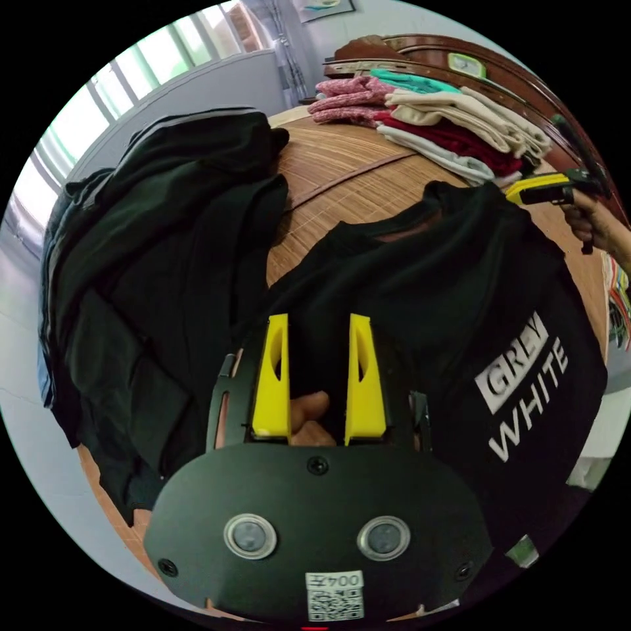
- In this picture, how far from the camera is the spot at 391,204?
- 20.8 centimeters
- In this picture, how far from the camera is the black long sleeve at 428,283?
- 14.9 centimeters
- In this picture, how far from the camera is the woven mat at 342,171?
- 24.3 centimeters
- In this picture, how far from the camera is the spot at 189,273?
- 15.6 centimeters
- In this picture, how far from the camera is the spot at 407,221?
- 18.8 centimeters
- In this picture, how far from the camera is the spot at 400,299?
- 15.3 centimeters
